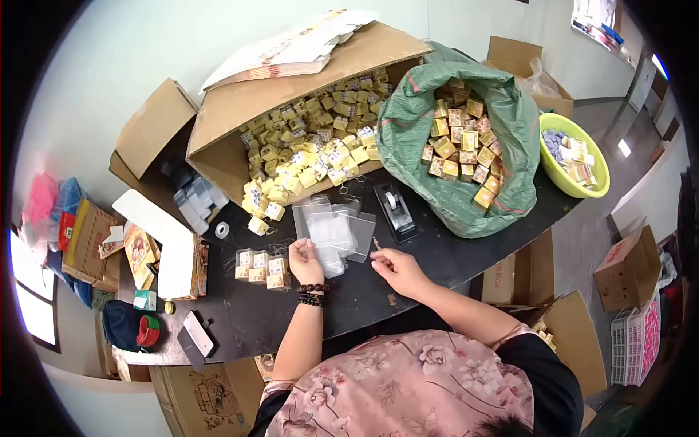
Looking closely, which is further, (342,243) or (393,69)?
(393,69)

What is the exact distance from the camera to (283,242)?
24.70 inches

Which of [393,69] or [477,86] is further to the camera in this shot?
[393,69]

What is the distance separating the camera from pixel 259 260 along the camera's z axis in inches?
22.39

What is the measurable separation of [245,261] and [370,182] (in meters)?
0.432

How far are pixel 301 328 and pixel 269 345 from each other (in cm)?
22.7

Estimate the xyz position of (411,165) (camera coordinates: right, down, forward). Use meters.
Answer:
(0.147, -0.148, 0.552)

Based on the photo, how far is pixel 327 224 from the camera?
55.9 centimetres

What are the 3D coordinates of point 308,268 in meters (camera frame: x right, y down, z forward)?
(-0.095, 0.093, 0.449)

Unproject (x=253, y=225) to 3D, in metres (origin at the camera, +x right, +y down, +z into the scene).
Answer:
(-0.305, 0.007, 0.626)

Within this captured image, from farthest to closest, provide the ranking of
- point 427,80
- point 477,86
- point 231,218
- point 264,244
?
point 231,218 > point 264,244 > point 477,86 > point 427,80

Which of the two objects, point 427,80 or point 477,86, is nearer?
point 427,80

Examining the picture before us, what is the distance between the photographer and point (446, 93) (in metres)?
0.579

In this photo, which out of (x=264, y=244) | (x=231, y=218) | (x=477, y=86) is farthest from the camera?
(x=231, y=218)

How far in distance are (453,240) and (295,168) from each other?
1.635ft

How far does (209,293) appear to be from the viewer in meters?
0.604

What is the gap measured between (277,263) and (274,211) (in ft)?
0.539

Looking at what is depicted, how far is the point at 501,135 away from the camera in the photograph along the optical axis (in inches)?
17.41

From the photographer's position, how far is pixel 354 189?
650mm

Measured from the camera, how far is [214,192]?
712 millimetres

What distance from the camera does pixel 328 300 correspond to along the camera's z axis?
53.0cm

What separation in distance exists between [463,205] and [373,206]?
0.252m

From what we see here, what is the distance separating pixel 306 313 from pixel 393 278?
7.17 inches
